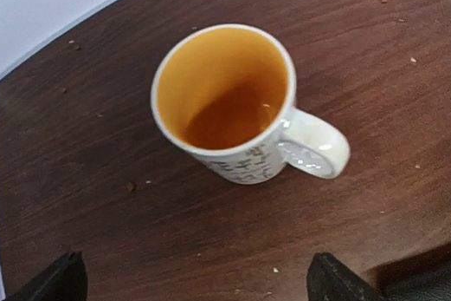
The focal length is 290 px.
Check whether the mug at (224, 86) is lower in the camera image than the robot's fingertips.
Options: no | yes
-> no
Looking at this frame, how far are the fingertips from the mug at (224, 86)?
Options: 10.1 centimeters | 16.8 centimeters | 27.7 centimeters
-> 16.8 centimeters
